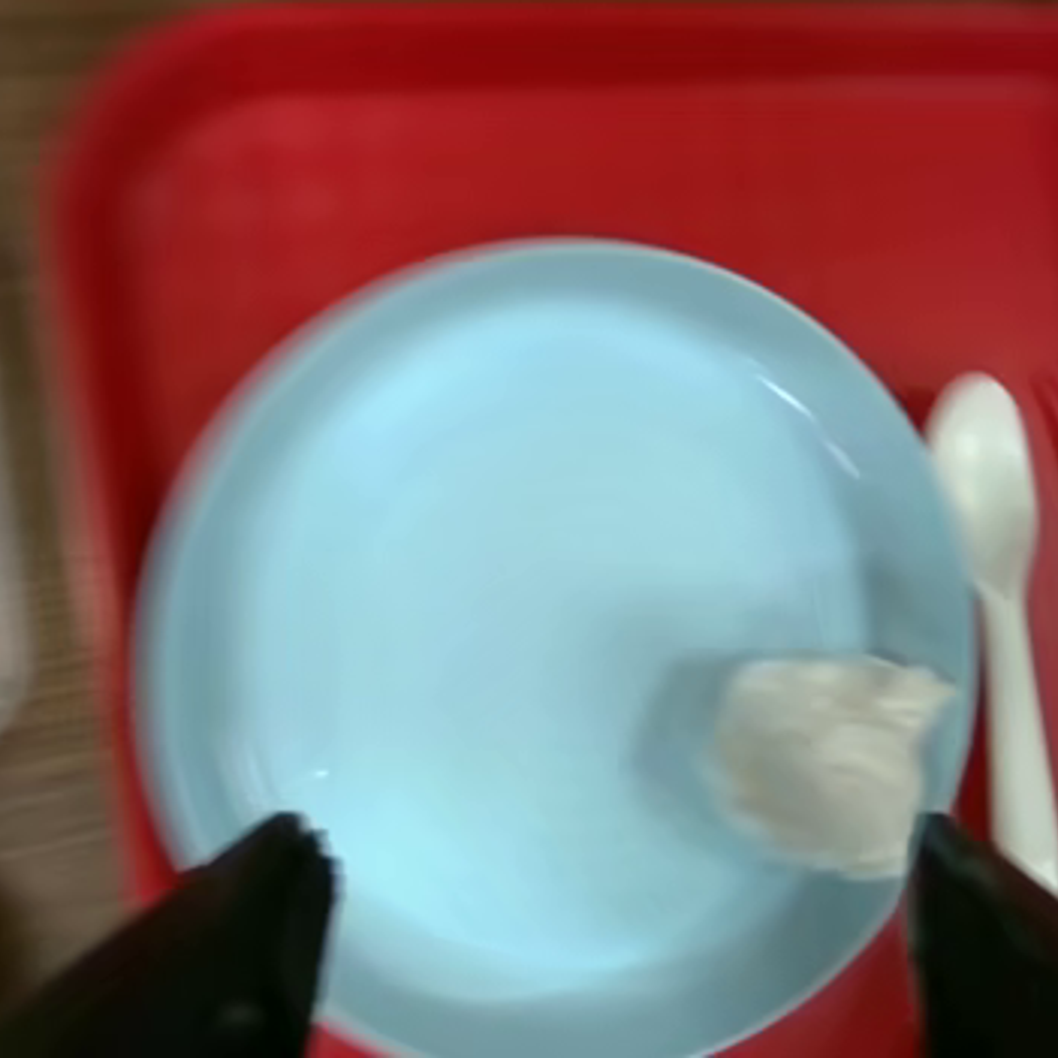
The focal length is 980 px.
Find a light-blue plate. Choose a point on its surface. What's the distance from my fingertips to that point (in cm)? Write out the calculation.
Where the fingertips would meet: at (610, 864), depth ≈ 9.5 cm
Light-blue plate: at (562, 489), depth ≈ 23.3 cm
Forward = object depth - fingertip depth = 23.3 - 9.5 = 13.8 cm
Right of the fingertips ≈ -1.3 cm
Down from the fingertips ≈ -4.1 cm
Total distance = √(forward² + right² + down²) = √(13.8² + (-1.3)² + (-4.1)²) = 14.5 cm
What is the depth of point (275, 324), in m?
0.22
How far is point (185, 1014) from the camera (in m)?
0.07
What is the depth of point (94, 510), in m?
0.20
